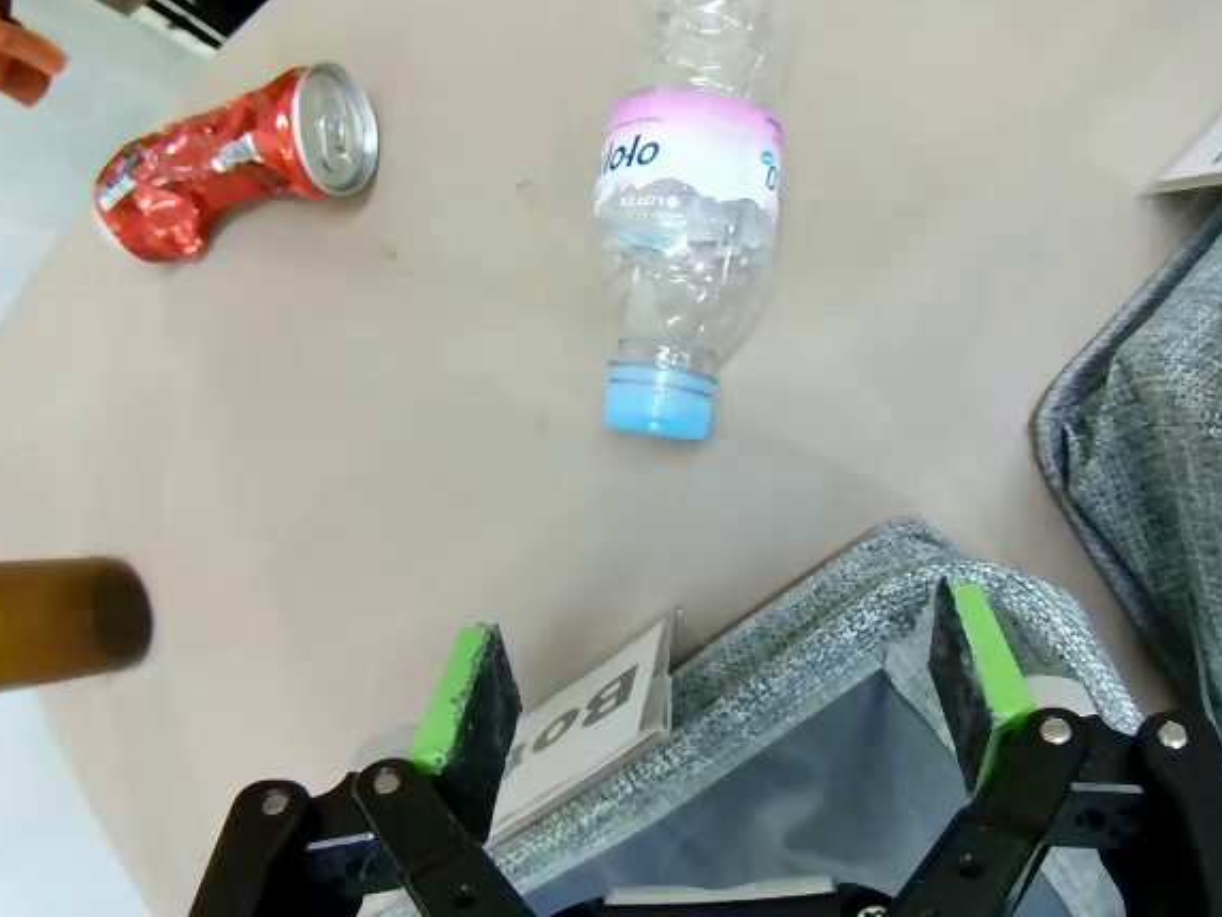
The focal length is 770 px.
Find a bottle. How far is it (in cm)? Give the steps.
Position in the image: (685, 192)
Opposite edges: (602, 167), (780, 182)
Size in the image = sqrt((780 - 602)^2 + (182 - 167)^2) = 179 px
Actual size ≈ 5.2 cm
Depth = focal length * actual size / size in the image = 770 * 5.2 / 179 = 22.4 cm
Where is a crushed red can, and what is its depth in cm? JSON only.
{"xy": [297, 137], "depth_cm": 24.8}
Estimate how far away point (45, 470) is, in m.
0.335
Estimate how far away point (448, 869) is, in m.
0.076
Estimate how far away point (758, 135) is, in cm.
21.0
